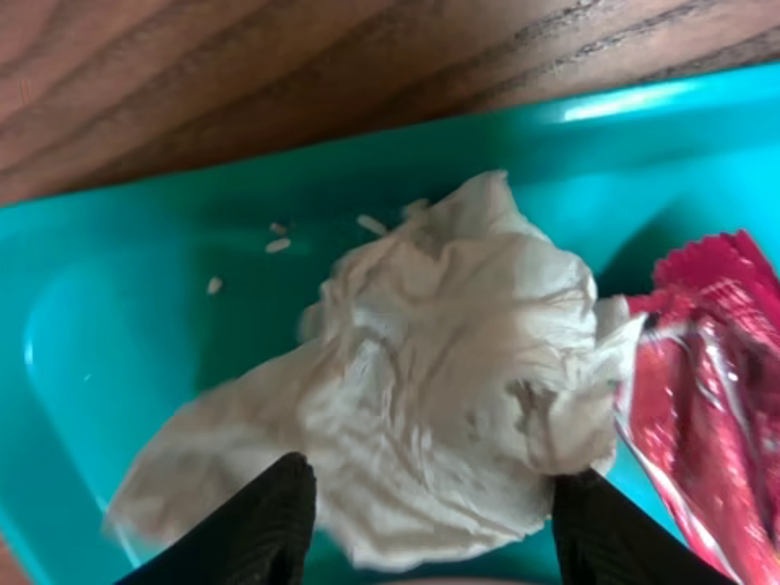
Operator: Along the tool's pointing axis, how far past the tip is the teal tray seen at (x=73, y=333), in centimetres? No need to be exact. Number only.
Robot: 4
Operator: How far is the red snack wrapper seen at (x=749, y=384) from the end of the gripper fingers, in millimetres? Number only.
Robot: 63
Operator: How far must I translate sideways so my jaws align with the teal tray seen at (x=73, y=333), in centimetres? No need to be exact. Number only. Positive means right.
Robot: -8
